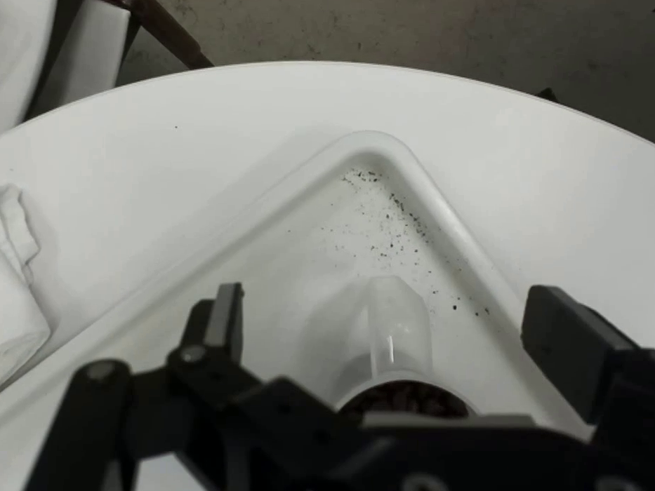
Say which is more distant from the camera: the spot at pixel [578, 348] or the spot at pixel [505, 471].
The spot at pixel [578, 348]
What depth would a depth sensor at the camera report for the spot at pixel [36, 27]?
About 51.6 cm
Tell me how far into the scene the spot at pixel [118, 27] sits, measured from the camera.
About 67.2 cm
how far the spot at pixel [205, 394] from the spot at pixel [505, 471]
About 5.6 cm
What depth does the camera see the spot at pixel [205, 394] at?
About 10.2 cm
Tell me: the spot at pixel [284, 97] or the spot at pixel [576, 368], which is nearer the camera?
The spot at pixel [576, 368]
